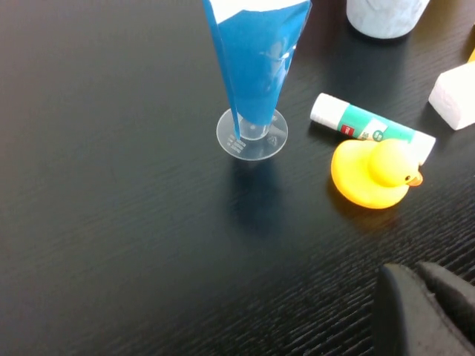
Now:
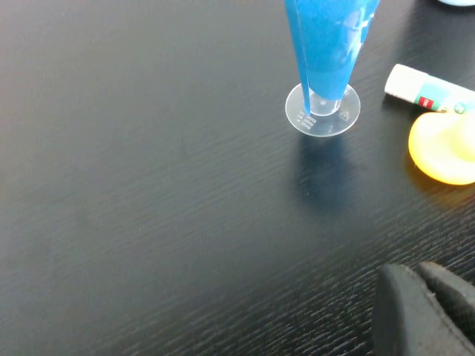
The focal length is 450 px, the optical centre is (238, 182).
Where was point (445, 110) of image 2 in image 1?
[365, 138]
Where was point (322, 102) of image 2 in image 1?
[251, 127]
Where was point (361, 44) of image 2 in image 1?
[284, 73]
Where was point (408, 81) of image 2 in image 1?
[331, 109]
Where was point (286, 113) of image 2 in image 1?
[217, 136]
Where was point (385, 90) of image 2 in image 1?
[310, 117]
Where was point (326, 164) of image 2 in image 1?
[254, 187]
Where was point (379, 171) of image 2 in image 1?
[304, 195]
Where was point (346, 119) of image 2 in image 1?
[275, 143]
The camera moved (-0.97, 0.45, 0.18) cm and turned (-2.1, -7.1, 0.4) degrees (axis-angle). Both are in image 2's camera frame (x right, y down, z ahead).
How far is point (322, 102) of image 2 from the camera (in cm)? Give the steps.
In image 1: (251, 127)
Lens distortion: small
Without the rotation = (251, 127) rotated by (2.1, 7.1, -0.4) degrees = (307, 109)
Shift in x = 307 - 322 = -15 px
Pixels from centre = 307 - 238 = 69 px
Depth = (focal length * move right - pixels from centre * move ahead) / shift = (450 * (-0.97) - 69 * 0.18) / (-15) = (-436.5 - 12.42) / (-15) = -448.92 / (-15) = 29.9 cm
